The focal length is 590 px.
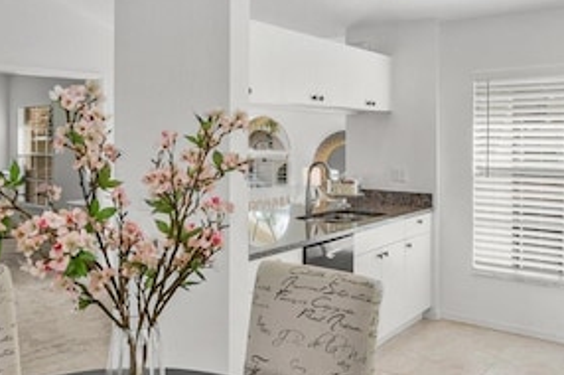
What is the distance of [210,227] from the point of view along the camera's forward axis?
1.09m

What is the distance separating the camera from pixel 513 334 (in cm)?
477

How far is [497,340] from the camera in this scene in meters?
4.61

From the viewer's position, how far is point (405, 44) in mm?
4939

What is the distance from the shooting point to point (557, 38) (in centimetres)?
446

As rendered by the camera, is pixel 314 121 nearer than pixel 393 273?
No

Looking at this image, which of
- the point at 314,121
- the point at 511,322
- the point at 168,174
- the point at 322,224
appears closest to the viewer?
the point at 168,174

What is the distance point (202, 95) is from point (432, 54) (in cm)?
252

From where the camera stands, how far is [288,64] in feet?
11.9

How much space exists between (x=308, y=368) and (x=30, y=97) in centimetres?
725

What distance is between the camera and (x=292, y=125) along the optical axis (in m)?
6.67

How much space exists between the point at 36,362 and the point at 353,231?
2163 millimetres

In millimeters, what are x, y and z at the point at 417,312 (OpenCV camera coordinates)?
(990, 938, 4804)

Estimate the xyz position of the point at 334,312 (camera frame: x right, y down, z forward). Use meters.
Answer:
(0.14, 0.37, 1.84)

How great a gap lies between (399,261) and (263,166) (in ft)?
6.76

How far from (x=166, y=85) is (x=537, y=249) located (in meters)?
3.08

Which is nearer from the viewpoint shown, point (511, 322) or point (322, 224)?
point (322, 224)

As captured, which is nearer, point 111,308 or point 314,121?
point 111,308

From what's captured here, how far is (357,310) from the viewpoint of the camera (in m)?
1.81

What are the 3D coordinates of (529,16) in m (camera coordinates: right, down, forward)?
(1.77, -1.27, 4.55)

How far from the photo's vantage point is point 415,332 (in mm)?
4710

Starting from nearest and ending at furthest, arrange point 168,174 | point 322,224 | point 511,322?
point 168,174 → point 322,224 → point 511,322

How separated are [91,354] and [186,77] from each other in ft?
6.57
